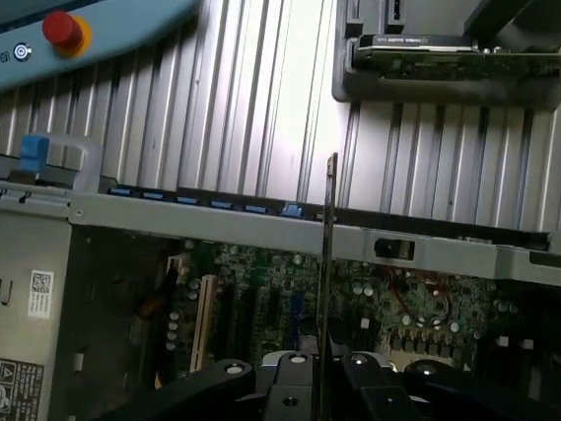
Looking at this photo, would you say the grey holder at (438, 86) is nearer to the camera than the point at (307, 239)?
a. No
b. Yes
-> a
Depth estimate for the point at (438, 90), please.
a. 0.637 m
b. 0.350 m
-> b
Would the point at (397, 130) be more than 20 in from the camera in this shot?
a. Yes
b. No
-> b
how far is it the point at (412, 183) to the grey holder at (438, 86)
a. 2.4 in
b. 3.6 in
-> b
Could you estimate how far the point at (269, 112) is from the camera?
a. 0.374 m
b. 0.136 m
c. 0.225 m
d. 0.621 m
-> a
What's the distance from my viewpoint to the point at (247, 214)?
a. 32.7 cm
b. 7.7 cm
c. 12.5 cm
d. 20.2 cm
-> d
